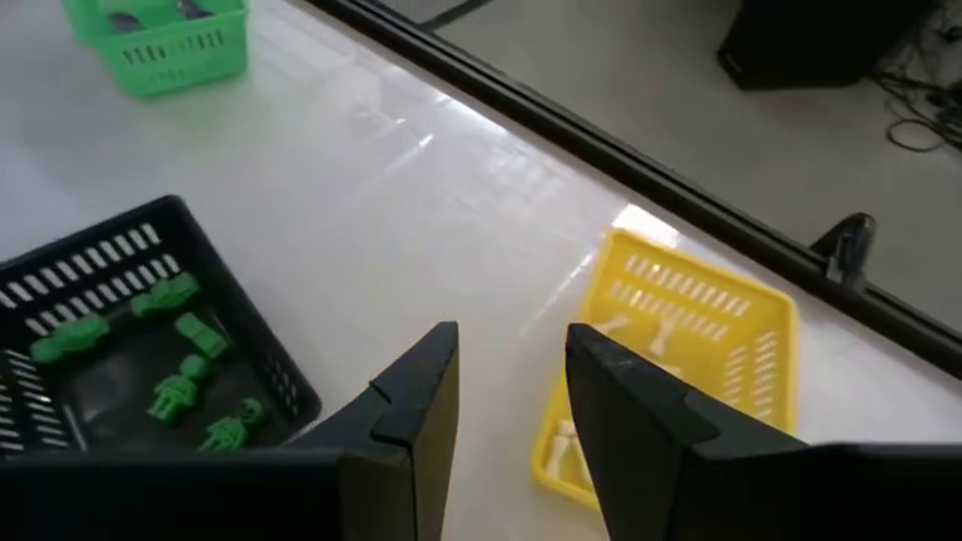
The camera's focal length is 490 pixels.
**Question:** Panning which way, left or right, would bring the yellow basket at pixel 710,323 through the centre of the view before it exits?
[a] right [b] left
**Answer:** a

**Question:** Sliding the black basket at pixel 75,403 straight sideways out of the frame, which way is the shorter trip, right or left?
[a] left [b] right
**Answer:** a

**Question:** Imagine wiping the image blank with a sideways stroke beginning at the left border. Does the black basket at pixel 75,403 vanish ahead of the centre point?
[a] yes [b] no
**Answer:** a

